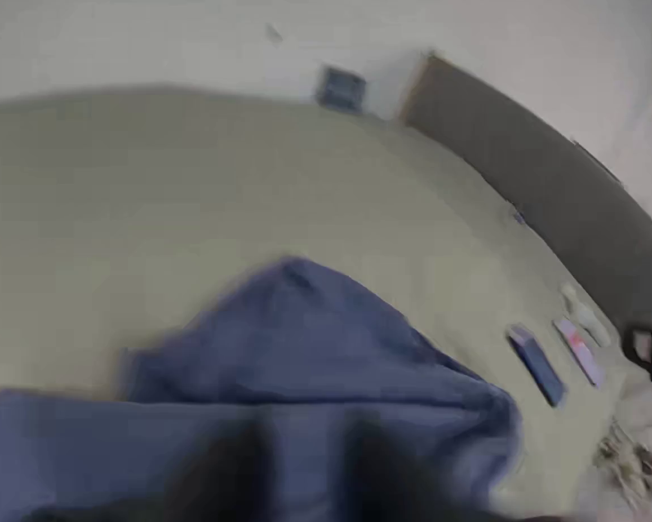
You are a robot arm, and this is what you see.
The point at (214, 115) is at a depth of 683mm.
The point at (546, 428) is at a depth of 367mm.
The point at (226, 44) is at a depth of 774mm.
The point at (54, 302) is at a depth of 243mm.
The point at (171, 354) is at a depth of 241mm.
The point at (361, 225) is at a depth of 532mm.
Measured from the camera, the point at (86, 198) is 354mm away.
